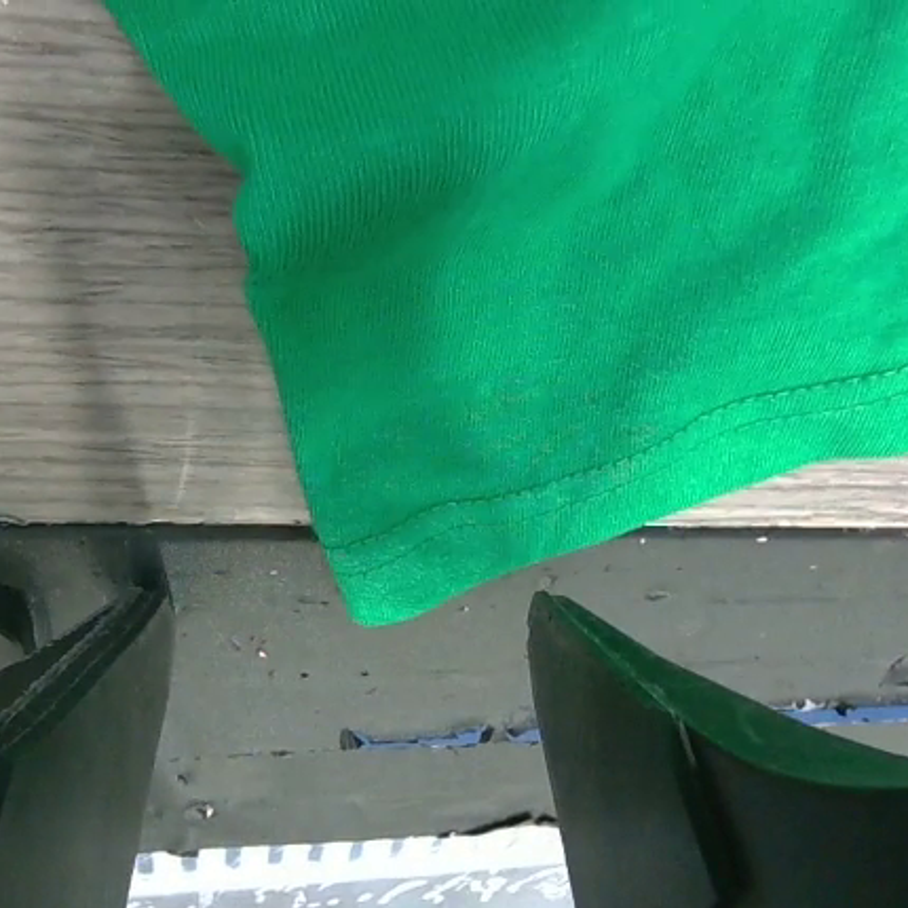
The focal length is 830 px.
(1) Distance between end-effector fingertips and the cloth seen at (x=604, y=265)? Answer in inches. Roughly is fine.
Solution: 3
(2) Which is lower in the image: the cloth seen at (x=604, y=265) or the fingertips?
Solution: the fingertips
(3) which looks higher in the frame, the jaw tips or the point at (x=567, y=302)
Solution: the point at (x=567, y=302)
